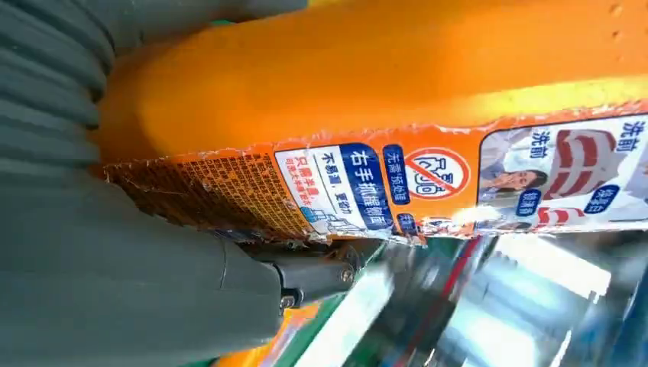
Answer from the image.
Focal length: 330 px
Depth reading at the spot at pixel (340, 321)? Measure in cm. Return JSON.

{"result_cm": 84.5}

